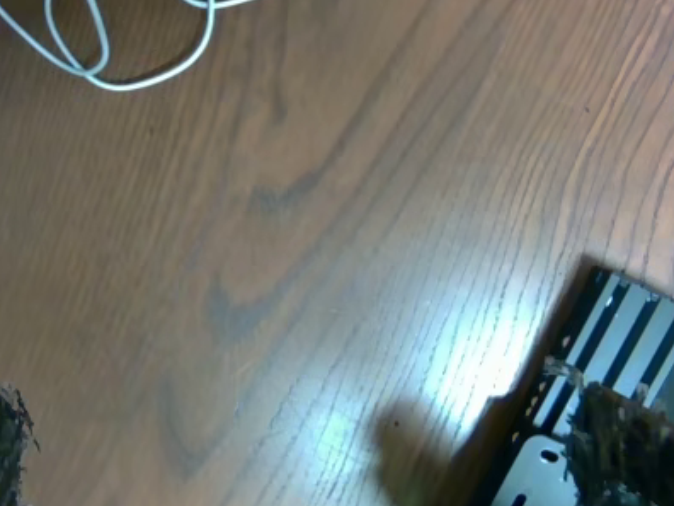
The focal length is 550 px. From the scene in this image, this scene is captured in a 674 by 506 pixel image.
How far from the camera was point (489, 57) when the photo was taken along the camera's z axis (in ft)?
1.093

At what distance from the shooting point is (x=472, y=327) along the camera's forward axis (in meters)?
0.353

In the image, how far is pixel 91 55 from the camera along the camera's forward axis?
12.16 inches

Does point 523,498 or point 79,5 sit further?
point 523,498

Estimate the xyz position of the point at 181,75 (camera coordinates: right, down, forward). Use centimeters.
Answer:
(-9.2, -10.4, 31.6)

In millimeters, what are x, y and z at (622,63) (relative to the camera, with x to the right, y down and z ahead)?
(168, -113, 342)

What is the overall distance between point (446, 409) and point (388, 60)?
21.8cm

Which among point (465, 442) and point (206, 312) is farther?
point (465, 442)

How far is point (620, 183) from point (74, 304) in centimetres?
34.2

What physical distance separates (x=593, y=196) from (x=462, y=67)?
0.112 m

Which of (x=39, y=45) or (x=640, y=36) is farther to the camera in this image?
(x=640, y=36)

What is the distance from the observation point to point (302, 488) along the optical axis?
356 mm

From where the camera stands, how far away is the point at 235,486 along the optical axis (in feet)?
1.153

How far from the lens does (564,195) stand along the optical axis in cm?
34.9

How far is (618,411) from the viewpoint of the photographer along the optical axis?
0.283 feet

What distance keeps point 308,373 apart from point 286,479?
0.234ft

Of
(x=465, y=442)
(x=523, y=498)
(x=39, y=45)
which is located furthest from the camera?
(x=465, y=442)

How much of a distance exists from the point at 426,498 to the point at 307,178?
0.219 metres

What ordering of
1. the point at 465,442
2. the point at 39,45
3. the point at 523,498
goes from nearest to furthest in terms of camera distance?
the point at 39,45
the point at 523,498
the point at 465,442

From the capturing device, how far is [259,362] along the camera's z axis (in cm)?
34.3

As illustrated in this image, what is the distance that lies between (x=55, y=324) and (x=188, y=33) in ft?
0.638

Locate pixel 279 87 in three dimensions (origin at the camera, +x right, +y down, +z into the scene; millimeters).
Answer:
(-34, -98, 323)

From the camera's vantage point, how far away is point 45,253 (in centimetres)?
32.1
